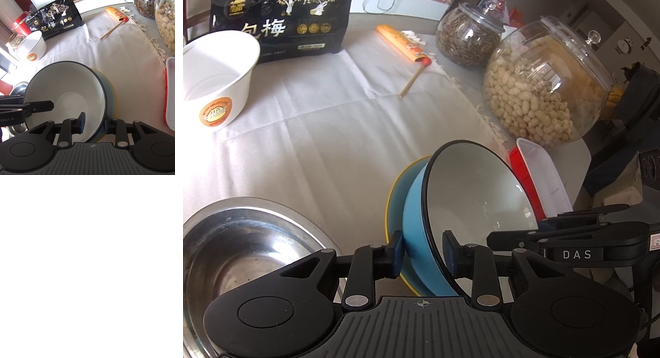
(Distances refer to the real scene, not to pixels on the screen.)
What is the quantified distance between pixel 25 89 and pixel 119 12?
0.481 m

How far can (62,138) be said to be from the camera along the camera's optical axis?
60 mm

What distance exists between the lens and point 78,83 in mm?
162

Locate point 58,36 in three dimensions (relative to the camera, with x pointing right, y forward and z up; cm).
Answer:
(-13.6, 41.1, 24.0)

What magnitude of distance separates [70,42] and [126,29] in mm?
216

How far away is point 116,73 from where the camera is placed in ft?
0.816

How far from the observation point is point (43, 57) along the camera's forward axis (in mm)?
378

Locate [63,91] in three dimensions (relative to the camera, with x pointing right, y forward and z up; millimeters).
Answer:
(-43, 175, -6)

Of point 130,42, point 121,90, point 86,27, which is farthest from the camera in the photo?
point 86,27

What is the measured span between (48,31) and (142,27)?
0.402 meters

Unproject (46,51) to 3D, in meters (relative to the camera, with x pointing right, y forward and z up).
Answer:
(-0.179, 0.390, 0.154)

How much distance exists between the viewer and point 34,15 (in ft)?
1.012

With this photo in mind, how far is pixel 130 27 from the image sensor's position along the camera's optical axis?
295mm

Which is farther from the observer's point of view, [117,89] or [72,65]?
[117,89]

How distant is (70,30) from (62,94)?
35.2 centimetres

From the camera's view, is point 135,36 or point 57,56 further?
point 57,56

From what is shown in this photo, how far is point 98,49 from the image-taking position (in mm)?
299

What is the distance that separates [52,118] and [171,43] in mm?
333

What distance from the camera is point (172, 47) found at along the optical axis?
7.15 inches

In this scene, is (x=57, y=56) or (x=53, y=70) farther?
(x=57, y=56)

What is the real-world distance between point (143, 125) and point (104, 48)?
0.874 feet

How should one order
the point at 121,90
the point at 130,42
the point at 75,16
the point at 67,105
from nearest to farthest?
the point at 67,105, the point at 121,90, the point at 130,42, the point at 75,16

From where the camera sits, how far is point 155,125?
170 mm
